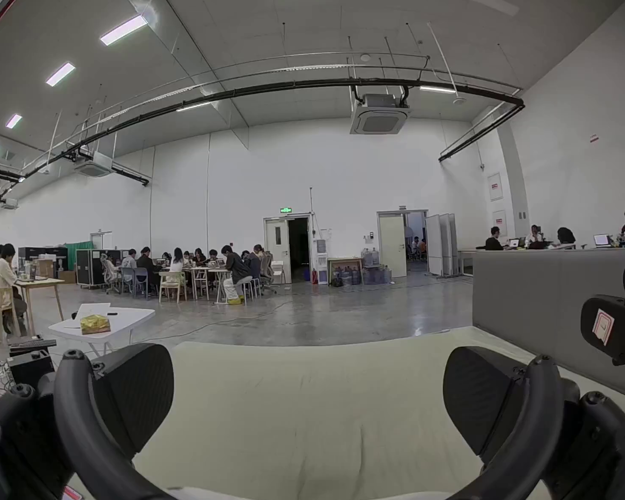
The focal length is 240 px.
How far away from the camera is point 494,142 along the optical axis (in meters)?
6.195

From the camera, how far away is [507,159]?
585.1 centimetres

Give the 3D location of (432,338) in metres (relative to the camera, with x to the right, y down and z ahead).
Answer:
(0.738, 0.557, 1.324)

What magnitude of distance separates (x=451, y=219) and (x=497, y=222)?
2.397 metres

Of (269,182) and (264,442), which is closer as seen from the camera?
(264,442)

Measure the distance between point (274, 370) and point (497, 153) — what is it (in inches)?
354.50

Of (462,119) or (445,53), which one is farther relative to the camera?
(462,119)

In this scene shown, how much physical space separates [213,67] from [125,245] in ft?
23.729

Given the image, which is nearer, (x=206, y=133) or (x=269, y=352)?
(x=269, y=352)

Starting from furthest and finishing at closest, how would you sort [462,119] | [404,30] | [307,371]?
[462,119]
[404,30]
[307,371]

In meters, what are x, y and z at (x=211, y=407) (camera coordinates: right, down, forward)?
(-0.388, 0.620, 0.765)

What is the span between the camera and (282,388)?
3.111ft

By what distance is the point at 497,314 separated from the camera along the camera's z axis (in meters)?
1.112

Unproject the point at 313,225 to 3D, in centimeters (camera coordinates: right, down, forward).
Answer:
(4.6, -74.4, 746.2)

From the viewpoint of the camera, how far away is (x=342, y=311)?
4061mm

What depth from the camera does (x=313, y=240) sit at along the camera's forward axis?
7392mm

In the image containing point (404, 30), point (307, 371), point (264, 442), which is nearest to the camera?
point (264, 442)

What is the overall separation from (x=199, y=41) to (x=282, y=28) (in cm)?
173.6

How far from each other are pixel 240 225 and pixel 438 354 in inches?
282.74

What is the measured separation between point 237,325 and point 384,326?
2100mm

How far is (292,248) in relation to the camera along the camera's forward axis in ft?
26.017

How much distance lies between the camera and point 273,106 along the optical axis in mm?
6397

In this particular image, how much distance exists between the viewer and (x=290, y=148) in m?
7.472
